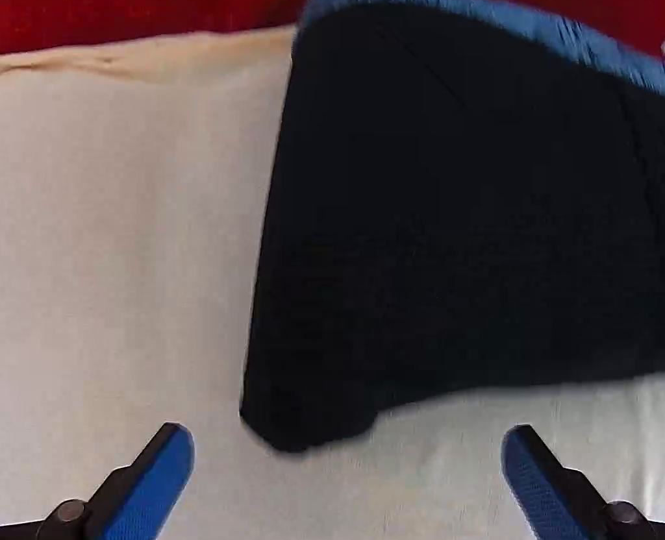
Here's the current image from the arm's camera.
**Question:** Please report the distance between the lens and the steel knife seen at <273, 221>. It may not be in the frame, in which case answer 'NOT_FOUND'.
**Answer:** NOT_FOUND

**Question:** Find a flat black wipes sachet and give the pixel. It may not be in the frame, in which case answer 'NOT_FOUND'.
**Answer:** NOT_FOUND

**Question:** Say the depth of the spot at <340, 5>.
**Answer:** I'd say 16.6 cm.

